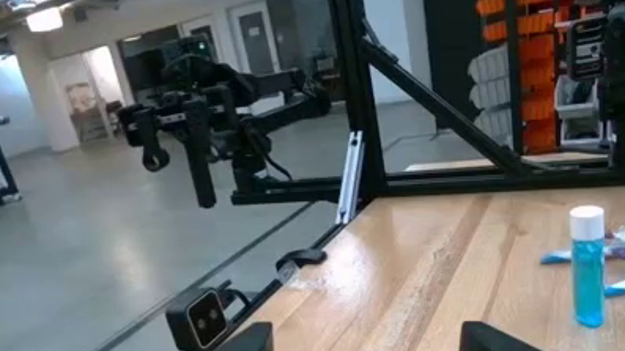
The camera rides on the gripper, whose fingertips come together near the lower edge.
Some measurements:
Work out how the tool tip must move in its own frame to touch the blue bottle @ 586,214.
0.183 metres to the right; 0.046 metres down; 0.256 metres forward
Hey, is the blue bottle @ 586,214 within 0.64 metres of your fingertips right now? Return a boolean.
True
